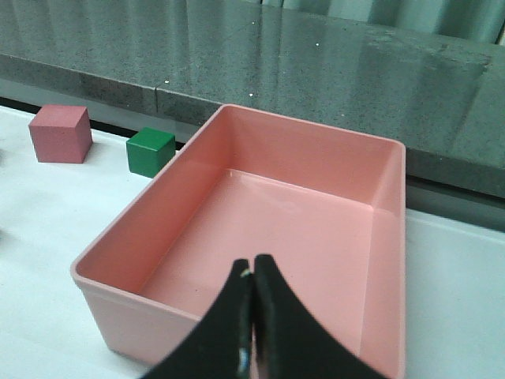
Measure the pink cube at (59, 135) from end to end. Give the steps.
Actual size ~ 8.1 cm
Endpoints: (59, 162), (61, 105)
Size in pixels = sqrt((61 - 59)**2 + (162 - 105)**2) = 57 px
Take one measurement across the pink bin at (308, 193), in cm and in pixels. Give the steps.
Actual size ~ 25.2 cm
Endpoints: (106, 229), (404, 247)
Size in pixels = sqrt((404 - 106)**2 + (247 - 229)**2) = 299 px
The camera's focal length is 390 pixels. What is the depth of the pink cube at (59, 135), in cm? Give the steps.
Distance from the camera = focal length * actual size / size in pixels = 390 * 8.1 / 57 = 55.4 cm
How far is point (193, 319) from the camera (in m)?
0.258
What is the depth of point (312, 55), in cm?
74.9
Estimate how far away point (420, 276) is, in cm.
44.4
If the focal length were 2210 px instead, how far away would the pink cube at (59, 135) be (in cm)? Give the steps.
Distance from the camera = focal length * actual size / size in pixels = 2210 * 8.1 / 57 = 314.1 cm
